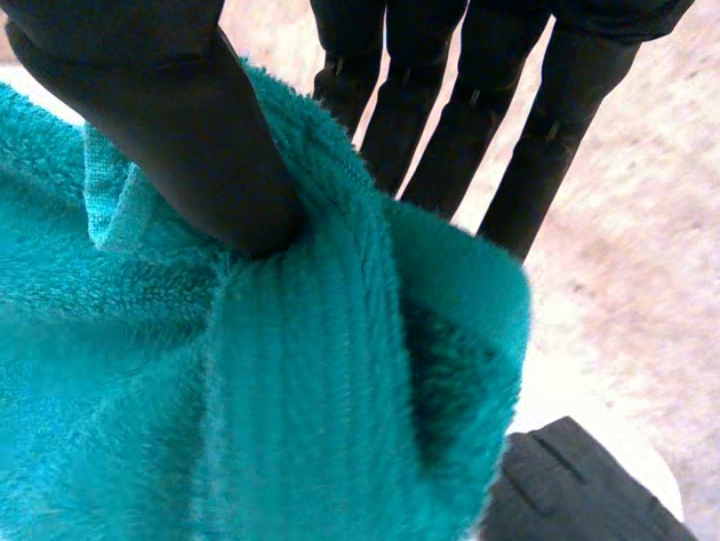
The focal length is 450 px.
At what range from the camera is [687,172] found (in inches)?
20.15

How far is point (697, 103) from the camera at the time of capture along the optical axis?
0.49 metres

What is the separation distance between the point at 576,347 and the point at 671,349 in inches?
4.31

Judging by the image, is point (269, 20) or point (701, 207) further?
point (269, 20)

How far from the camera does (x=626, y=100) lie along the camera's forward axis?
52.4 centimetres

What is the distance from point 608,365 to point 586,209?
21.3 cm

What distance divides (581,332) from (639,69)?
33.3 cm

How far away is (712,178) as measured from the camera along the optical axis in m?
0.50

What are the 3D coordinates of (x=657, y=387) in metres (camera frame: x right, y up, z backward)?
(0.387, -0.152, -0.584)

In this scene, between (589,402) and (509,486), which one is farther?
(589,402)

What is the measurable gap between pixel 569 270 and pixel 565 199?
0.312 feet

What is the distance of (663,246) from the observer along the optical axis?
542 millimetres

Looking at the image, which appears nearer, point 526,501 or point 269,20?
point 526,501

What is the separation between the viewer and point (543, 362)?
0.63 meters

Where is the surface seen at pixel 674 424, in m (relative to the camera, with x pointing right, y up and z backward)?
(0.409, -0.201, -0.584)

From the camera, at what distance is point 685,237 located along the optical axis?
0.53 meters

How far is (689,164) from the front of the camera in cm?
50.9

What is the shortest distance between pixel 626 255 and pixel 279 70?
1.984 feet

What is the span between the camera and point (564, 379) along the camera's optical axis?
2.066ft

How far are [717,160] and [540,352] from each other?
314 mm

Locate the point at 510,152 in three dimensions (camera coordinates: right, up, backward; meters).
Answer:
(0.203, 0.159, -0.607)

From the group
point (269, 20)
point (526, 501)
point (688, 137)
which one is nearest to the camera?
point (526, 501)

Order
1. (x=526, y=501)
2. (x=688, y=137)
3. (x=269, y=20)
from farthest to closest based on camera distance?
(x=269, y=20) > (x=688, y=137) > (x=526, y=501)
